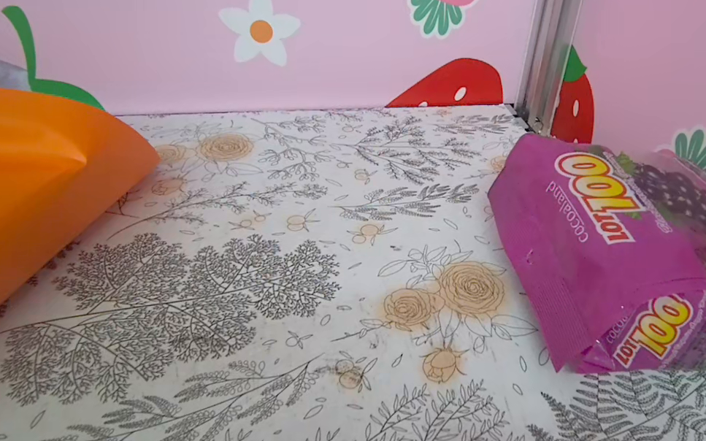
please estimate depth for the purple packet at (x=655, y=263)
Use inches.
8.1 in
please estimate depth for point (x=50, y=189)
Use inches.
9.7 in
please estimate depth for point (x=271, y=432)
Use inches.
8.9 in
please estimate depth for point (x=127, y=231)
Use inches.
13.0 in
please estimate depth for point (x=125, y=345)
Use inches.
10.4 in
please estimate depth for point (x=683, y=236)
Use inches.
8.6 in
